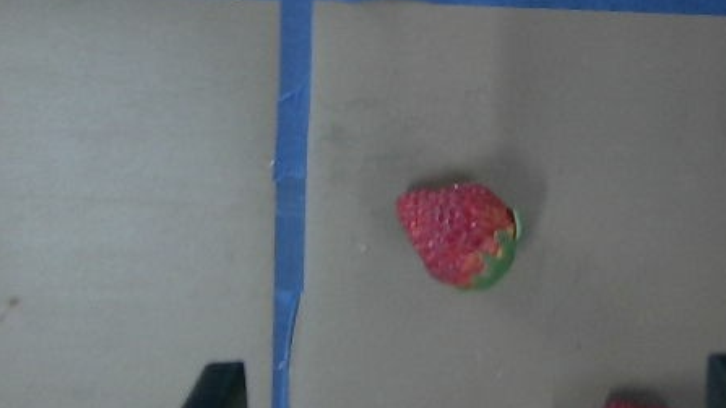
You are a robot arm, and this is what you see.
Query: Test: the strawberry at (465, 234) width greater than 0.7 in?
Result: yes
